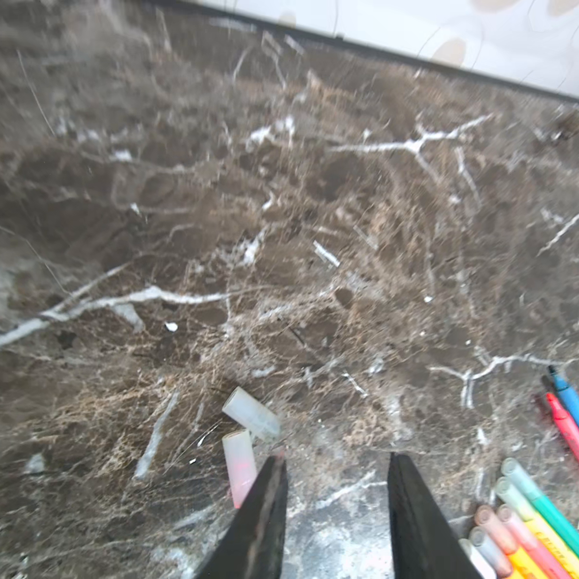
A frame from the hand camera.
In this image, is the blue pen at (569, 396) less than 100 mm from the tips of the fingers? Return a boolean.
False

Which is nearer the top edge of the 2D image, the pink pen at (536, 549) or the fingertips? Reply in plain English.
The fingertips are closer to the top edge than the pink pen at (536, 549).

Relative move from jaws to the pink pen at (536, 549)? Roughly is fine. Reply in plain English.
To get to the pink pen at (536, 549): 166 mm to the right, 215 mm down and 86 mm forward.

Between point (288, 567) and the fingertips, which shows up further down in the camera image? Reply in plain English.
In the camera image, point (288, 567) appears further down.

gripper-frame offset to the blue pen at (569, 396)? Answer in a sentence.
It's 241 mm to the right, 157 mm down and 191 mm forward in the gripper's frame.

